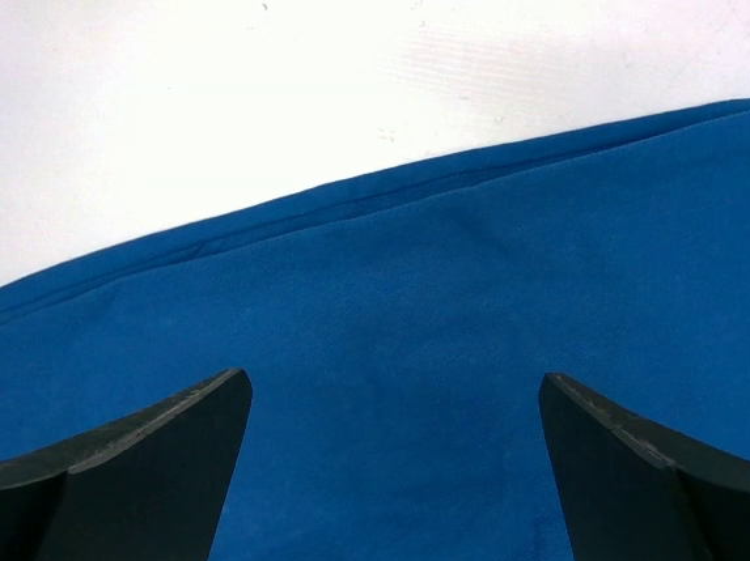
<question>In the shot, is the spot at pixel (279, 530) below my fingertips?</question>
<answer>Yes.</answer>
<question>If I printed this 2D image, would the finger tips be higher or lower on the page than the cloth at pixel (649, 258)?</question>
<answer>In the 2D image, the finger tips appear lower than the cloth at pixel (649, 258).</answer>
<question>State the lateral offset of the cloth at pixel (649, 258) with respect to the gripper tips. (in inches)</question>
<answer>It's 5.6in right.</answer>
